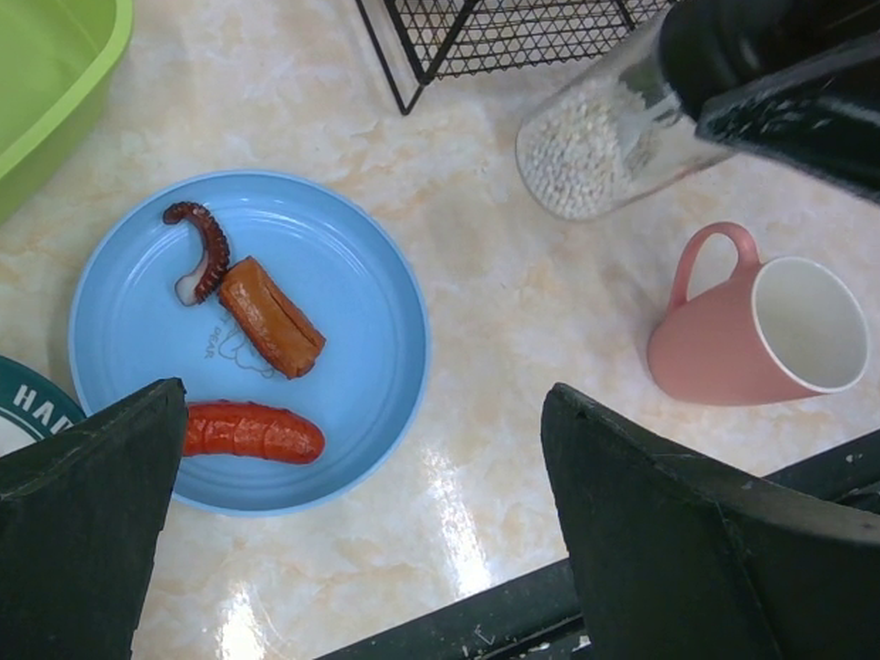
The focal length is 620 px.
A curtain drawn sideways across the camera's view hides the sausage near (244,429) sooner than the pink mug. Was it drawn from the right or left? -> Left
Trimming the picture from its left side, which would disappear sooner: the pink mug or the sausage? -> The sausage
